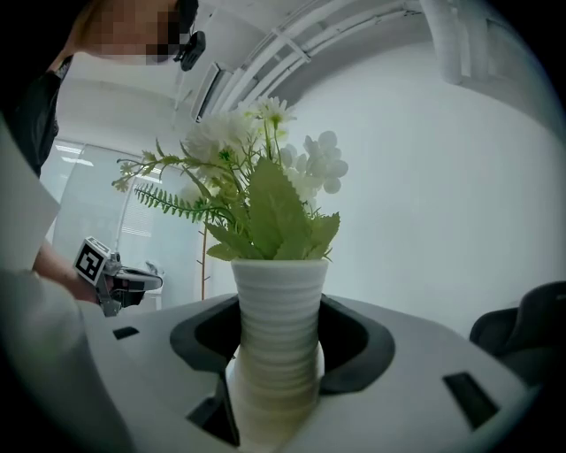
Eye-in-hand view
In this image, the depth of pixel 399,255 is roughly 36 centimetres.
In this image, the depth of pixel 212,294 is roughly 157 centimetres.
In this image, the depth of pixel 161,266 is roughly 122 centimetres.
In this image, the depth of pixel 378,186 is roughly 46 centimetres.
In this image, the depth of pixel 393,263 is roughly 37 centimetres.
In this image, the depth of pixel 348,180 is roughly 56 centimetres.
